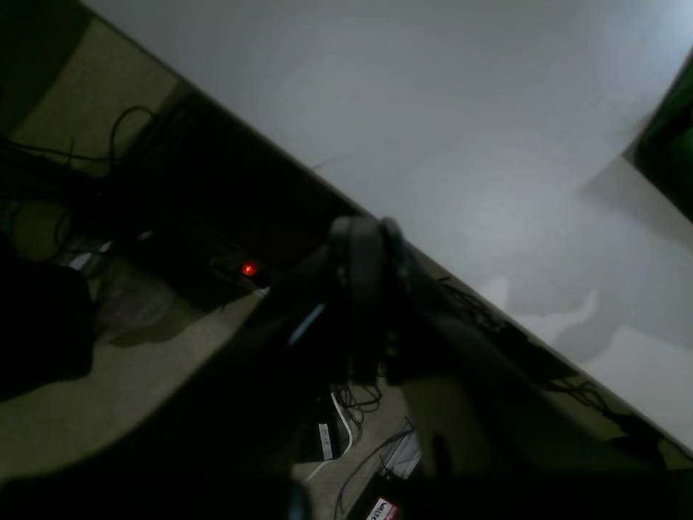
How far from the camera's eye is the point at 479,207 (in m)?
0.174

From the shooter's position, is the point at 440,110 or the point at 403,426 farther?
the point at 403,426

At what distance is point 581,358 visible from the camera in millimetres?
173

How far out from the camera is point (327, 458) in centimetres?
83.8

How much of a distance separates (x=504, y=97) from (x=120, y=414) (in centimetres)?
94.2

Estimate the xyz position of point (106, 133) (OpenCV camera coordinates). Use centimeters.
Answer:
(-47.7, -25.1, 80.1)

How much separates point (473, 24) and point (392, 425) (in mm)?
860

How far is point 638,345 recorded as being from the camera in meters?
0.174

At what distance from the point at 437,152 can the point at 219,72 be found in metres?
0.101

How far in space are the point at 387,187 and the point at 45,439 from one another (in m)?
0.997

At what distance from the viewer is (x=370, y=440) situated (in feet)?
2.886

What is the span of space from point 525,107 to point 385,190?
76mm

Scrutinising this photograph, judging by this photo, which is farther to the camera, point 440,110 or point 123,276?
point 123,276

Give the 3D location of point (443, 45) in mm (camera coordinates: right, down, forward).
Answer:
(45, -98, 178)

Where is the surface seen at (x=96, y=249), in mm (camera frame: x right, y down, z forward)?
(-511, -21, 822)

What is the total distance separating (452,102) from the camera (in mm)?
177

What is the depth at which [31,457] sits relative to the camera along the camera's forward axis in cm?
82.0

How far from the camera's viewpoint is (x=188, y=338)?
85.0cm

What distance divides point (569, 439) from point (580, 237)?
0.492 ft

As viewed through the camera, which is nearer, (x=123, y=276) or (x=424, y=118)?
(x=424, y=118)

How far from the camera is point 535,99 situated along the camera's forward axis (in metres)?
0.178
